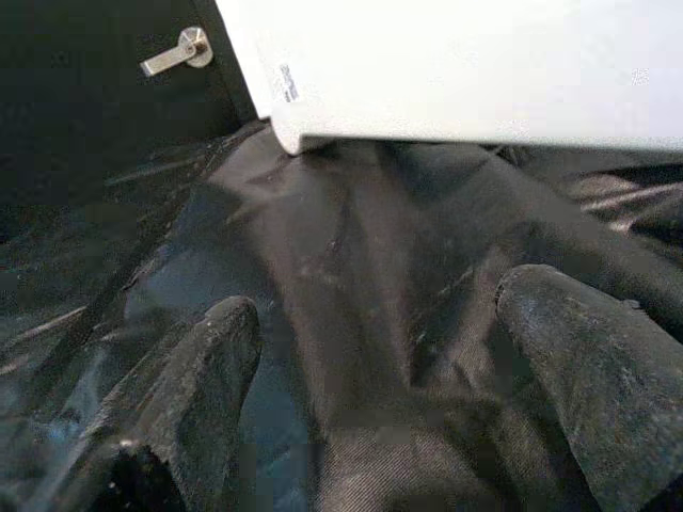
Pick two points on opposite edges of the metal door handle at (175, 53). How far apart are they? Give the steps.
True span: about 12.4 cm
Endpoints: (140, 65), (209, 42)
Span in pixels = sqrt((209 - 140)^2 + (65 - 42)^2) = 73 px
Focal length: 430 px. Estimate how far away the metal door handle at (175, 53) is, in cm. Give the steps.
Distance = focal length * true span / span in pixels = 430 * 12.4 / 73 = 73.0 cm
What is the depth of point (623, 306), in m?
0.07
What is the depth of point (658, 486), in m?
0.06
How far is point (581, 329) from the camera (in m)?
0.07
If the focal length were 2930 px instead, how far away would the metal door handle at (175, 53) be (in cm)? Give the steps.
Distance = focal length * true span / span in pixels = 2930 * 12.4 / 73 = 497.7 cm
